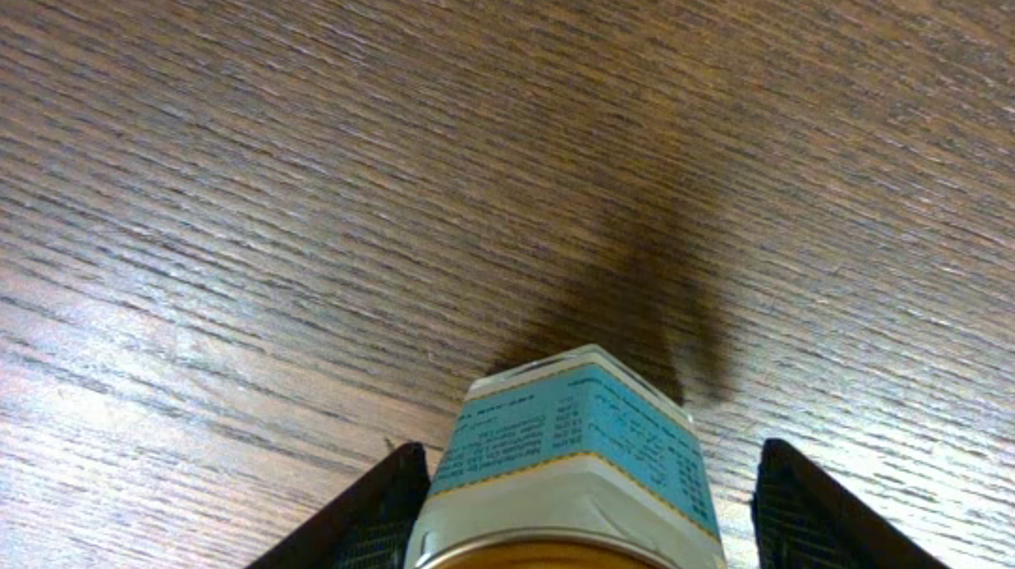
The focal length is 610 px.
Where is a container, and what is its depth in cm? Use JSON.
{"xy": [570, 507], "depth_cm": 6.6}
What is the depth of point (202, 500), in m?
0.118
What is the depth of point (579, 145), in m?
0.094
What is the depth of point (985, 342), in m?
0.104
